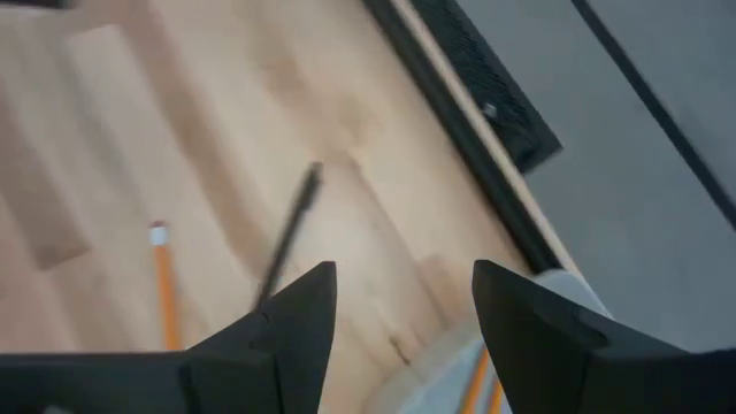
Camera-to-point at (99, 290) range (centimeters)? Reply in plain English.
Depth: 28.5 cm.
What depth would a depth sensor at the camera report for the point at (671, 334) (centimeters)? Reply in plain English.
I'd say 125.0 cm.
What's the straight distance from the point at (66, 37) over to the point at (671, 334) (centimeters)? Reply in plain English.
The distance is about 168.5 cm.
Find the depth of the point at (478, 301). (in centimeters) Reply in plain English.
I'd estimate 10.2 cm.
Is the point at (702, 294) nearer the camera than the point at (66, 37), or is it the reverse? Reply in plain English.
The point at (66, 37), it seems.
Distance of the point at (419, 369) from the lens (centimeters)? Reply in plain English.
The depth is 29.8 cm.
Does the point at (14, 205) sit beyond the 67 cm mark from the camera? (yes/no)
no
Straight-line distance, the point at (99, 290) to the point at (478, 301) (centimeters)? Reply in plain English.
They're about 30.3 cm apart.
